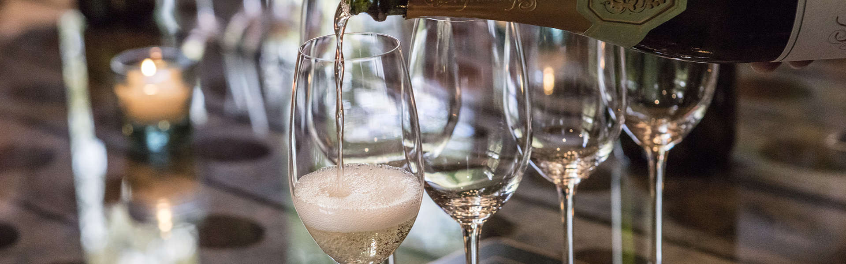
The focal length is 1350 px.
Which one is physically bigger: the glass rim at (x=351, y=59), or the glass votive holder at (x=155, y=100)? The glass votive holder
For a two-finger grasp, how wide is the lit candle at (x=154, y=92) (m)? 0.056 meters
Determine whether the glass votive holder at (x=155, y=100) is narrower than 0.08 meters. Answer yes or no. Yes
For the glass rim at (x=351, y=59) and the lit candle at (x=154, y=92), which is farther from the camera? The lit candle
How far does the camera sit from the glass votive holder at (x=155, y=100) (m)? 1.050 meters
